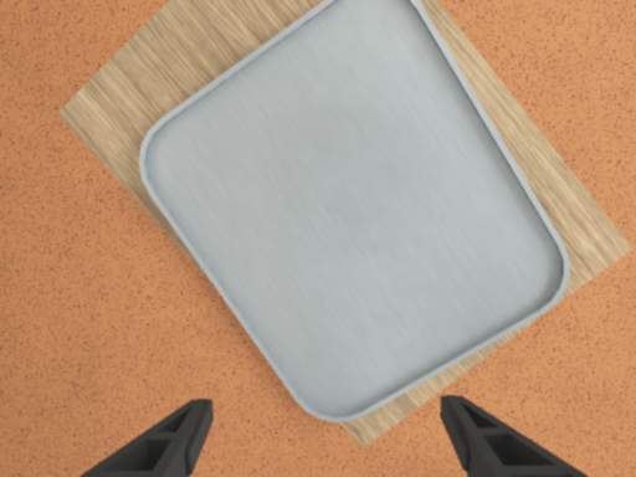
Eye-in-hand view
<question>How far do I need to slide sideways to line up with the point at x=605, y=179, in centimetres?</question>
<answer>right 22.8</answer>
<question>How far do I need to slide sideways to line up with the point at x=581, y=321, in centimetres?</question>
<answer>right 22.1</answer>
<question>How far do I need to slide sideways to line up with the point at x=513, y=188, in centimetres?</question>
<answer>right 15.4</answer>
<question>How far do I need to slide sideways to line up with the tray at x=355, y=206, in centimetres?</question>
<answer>right 2.7</answer>
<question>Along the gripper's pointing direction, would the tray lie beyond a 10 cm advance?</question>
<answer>yes</answer>
